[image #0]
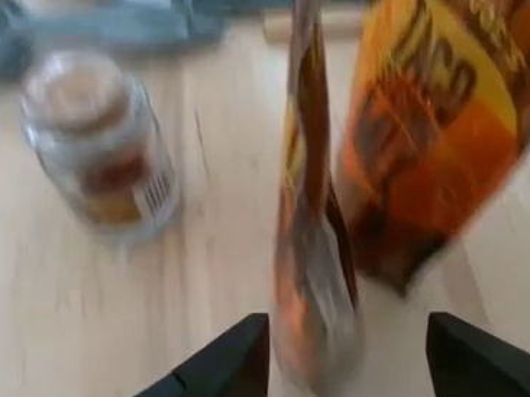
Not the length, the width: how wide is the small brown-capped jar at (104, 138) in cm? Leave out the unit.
4.0
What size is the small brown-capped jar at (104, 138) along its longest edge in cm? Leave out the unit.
6.7
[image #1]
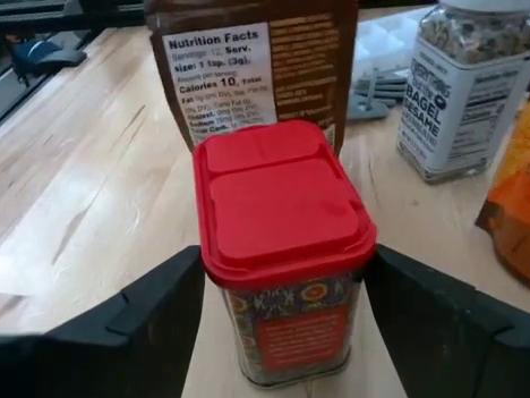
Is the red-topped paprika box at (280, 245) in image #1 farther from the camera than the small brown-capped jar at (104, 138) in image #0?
no
